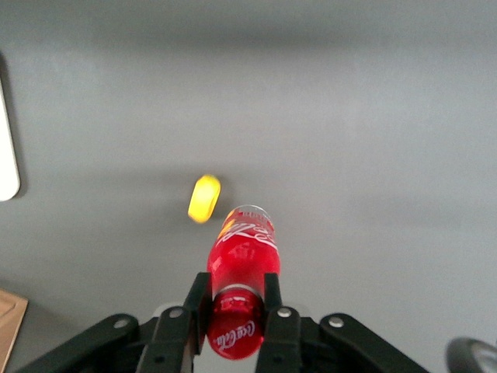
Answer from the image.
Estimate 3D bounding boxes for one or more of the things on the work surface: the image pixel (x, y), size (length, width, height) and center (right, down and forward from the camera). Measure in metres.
yellow plastic object: [206, 191]; [0.079, 0.042, 0.043]; [-0.075, 0.019, 0.520] m

